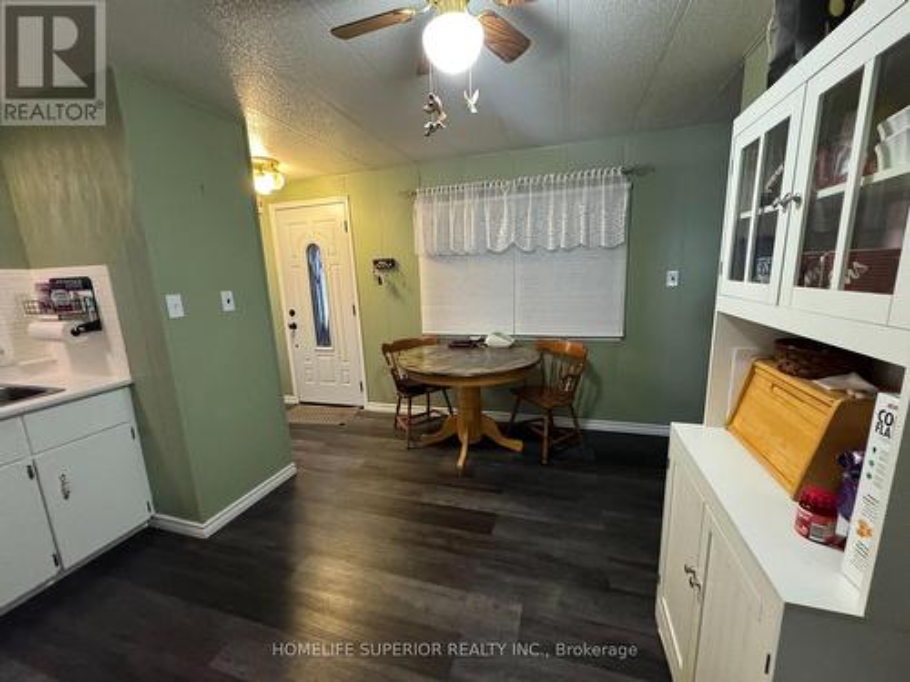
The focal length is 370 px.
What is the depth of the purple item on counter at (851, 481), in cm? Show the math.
Endpoints: (858, 449), (846, 520)
Actual size ~ 15.5 cm
Apparent size = sqrt((858 - 846)**2 + (520 - 449)**2) = 72 px
Depth = focal length * actual size / apparent size = 370 * 15.5 / 72 = 79.7 cm
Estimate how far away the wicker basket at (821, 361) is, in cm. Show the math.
Endpoints: (771, 350), (859, 371)
Actual size ~ 26.4 cm
Apparent size = sqrt((859 - 771)**2 + (371 - 350)**2) = 90 px
Depth = focal length * actual size / apparent size = 370 * 26.4 / 90 = 108.5 cm
